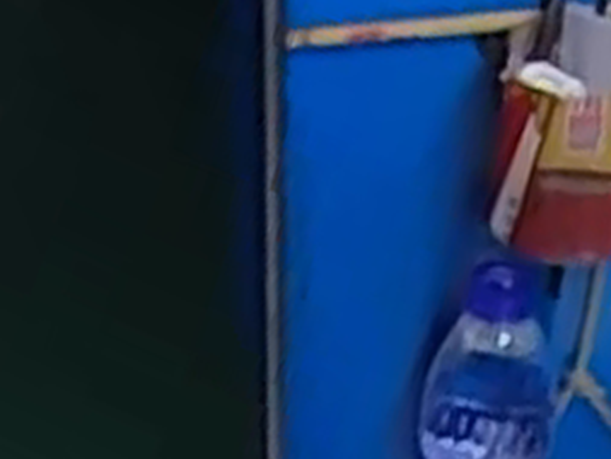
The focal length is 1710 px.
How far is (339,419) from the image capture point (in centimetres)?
88.7

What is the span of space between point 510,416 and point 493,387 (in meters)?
0.018

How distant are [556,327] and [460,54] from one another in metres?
0.149

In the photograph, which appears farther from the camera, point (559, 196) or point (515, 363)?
point (515, 363)

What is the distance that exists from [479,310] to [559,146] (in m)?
0.101

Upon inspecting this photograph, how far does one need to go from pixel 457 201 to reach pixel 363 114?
0.196 feet

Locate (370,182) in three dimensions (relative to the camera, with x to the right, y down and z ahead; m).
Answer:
(0.031, -0.023, 0.818)

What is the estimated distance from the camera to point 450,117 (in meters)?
0.780

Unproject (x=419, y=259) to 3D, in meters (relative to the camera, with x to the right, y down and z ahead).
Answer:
(0.055, 0.015, 0.826)

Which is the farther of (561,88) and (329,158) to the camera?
(329,158)

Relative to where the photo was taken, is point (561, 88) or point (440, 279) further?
point (440, 279)

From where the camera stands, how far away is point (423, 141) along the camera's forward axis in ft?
2.598

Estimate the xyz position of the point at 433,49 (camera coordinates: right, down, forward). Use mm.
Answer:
(57, -80, 759)

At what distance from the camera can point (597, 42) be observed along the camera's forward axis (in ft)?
2.337

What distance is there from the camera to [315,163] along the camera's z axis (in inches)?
32.74

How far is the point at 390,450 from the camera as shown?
0.876 m

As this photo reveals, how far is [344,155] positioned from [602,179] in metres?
0.157

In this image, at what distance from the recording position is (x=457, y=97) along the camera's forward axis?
0.772 metres

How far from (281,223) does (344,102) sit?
0.311 ft

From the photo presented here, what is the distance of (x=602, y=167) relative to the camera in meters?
0.697
